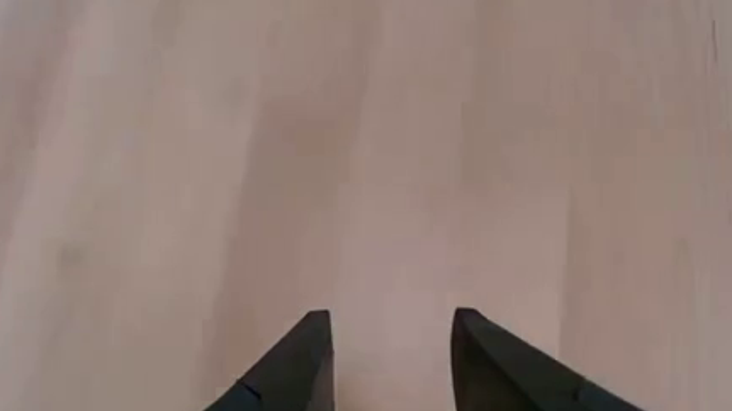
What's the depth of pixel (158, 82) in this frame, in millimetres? Around 250 millimetres.
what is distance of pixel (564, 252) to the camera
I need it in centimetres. Around 23.7 centimetres.
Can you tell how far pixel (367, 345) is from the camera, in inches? Around 8.7 inches.
